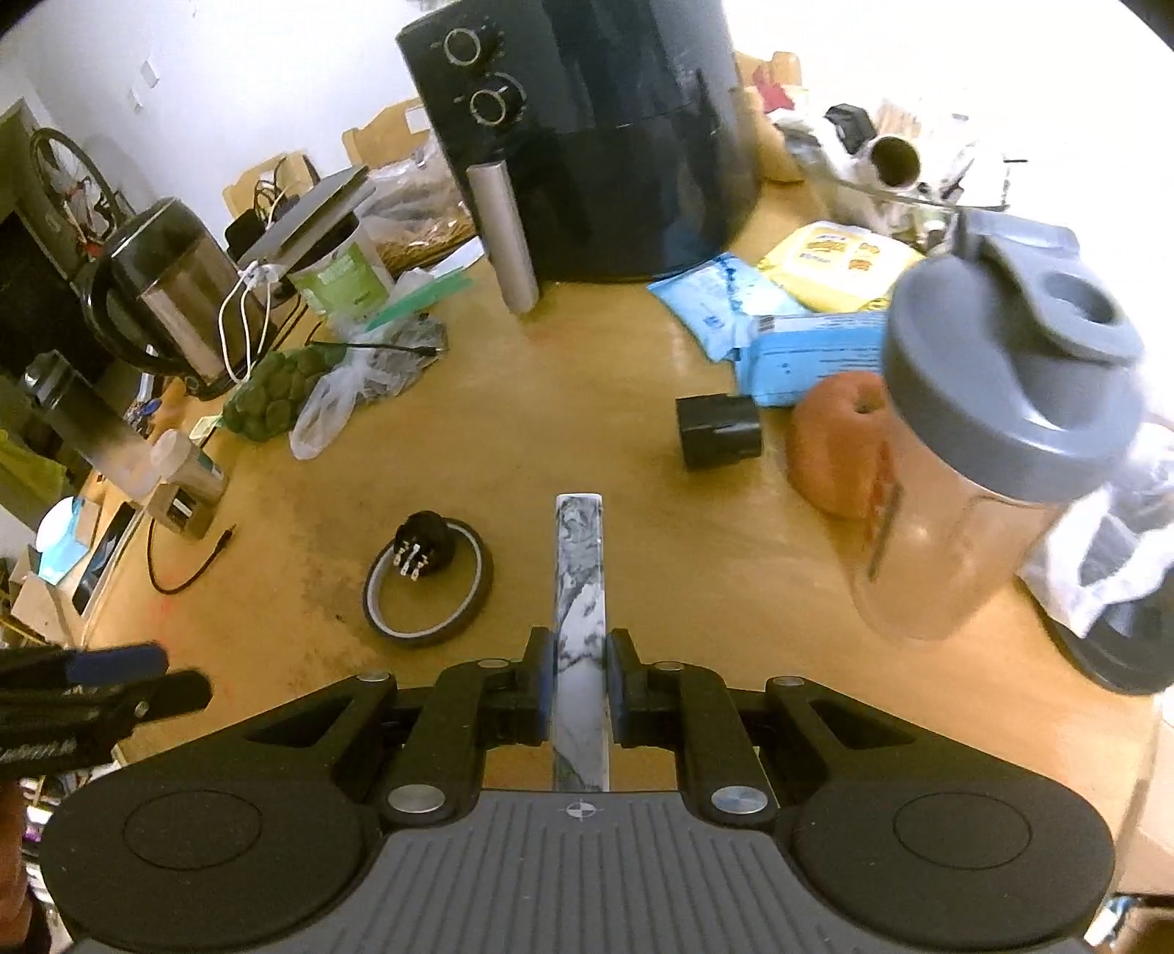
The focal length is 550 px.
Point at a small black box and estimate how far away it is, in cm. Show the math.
Pixel: (720, 431)
Edges: (715, 394), (725, 465)
Apparent span = √((725 - 715)² + (465 - 394)²) = 72 px
Actual span ≈ 4.1 cm
Distance = focal length × actual span / apparent span = 550 × 4.1 / 72 = 31.3 cm
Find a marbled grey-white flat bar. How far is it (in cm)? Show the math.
Pixel: (580, 580)
Edges: (553, 642), (605, 642)
Apparent span = 605 - 553 = 52 px
Actual span ≈ 1.2 cm
Distance = focal length × actual span / apparent span = 550 × 1.2 / 52 = 12.7 cm
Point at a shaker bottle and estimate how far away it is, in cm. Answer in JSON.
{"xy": [984, 441], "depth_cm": 10.8}
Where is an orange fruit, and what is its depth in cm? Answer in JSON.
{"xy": [837, 441], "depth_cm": 24.7}
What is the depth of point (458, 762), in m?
0.063
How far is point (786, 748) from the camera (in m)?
0.075
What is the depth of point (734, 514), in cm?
30.8
